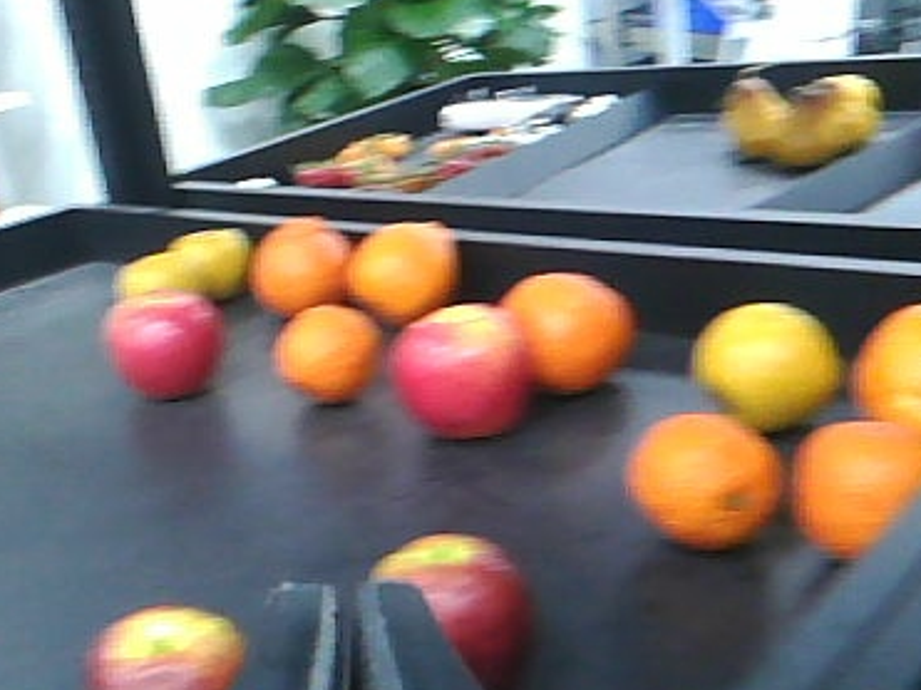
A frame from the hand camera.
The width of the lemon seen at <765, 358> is 8.5 cm.
